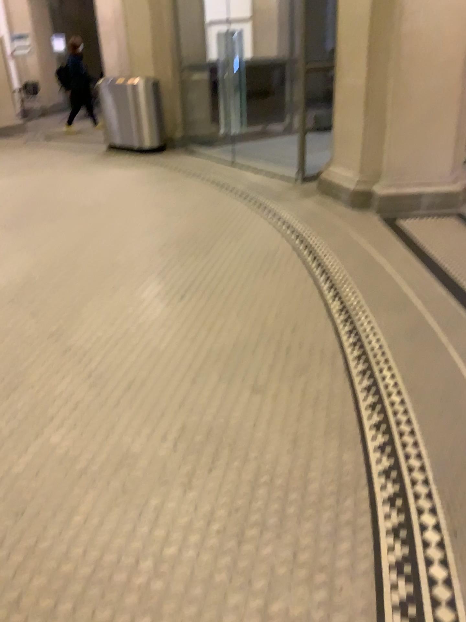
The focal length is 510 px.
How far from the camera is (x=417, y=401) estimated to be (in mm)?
2098

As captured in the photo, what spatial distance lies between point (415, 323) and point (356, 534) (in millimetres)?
1397

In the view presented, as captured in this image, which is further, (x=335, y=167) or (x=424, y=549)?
(x=335, y=167)

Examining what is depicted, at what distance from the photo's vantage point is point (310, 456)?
6.09 feet

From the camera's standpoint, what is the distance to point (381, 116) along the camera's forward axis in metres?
4.27

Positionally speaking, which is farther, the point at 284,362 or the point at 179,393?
the point at 284,362

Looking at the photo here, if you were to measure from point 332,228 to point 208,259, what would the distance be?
3.70 feet

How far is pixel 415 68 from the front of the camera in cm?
403

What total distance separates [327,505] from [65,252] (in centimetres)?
289

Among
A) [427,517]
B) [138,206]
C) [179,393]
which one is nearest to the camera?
[427,517]

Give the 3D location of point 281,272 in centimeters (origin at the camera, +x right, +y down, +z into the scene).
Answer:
(32, -21, 335)

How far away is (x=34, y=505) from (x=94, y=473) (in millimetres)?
216

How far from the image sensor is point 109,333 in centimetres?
273

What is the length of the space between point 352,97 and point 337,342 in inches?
113

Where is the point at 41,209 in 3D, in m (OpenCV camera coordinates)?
(-1.85, -0.92, 4.99)

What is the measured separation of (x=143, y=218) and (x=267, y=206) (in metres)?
1.12

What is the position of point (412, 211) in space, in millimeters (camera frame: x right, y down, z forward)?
(1537, -789, 4379)

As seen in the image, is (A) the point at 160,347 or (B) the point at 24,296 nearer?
(A) the point at 160,347

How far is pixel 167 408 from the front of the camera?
214cm

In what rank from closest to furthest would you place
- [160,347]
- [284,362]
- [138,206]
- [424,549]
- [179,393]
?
1. [424,549]
2. [179,393]
3. [284,362]
4. [160,347]
5. [138,206]

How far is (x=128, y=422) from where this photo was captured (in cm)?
207

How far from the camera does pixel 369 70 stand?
425 cm

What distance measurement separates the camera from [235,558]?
1.49 metres
